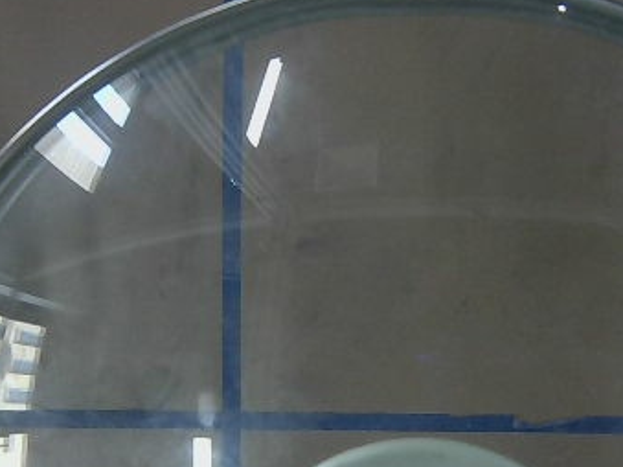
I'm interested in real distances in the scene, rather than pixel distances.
Point (546, 364) and point (39, 328) sit about 0.29 m from each other.
From where the picture was taken, point (581, 460) is about 0.45 m away.
The real-world distance between point (98, 94) and point (440, 276) is approximately 0.26 m.
Of the two, point (98, 94) and point (440, 276), the farther is point (440, 276).
Point (440, 456) sits 0.15 m from the camera.
Point (440, 456) and point (581, 460) sit about 0.34 m from each other.
